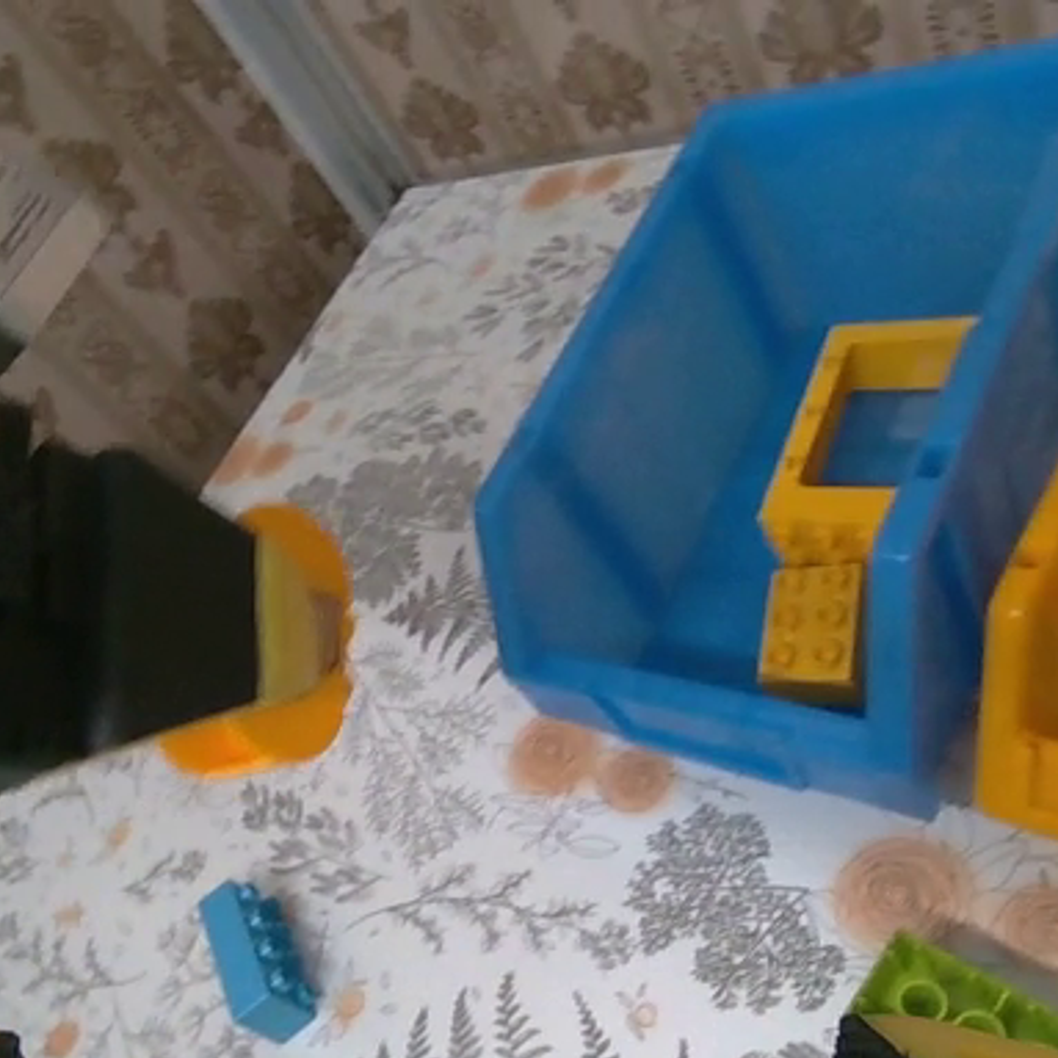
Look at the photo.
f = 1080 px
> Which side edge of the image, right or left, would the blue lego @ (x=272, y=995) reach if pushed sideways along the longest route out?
right
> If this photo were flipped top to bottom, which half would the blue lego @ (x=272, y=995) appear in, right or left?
left
